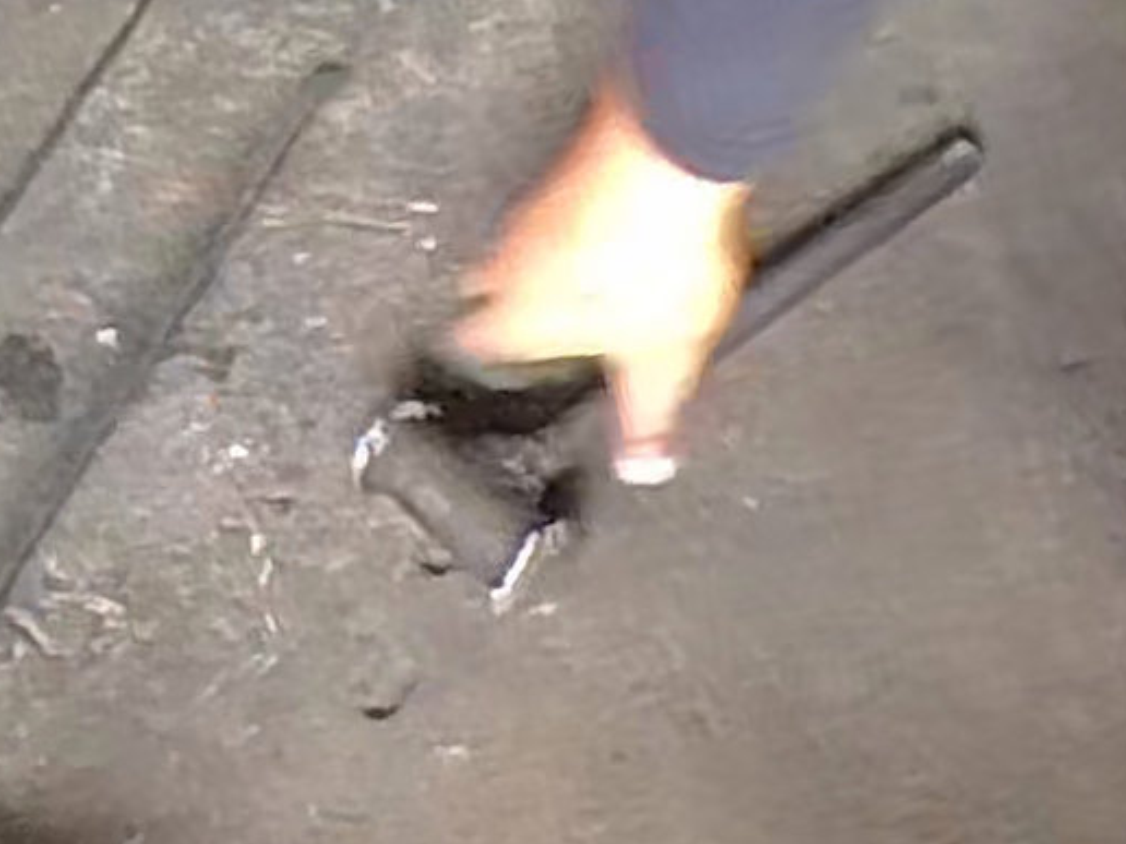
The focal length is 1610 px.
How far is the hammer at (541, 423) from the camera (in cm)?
73.4
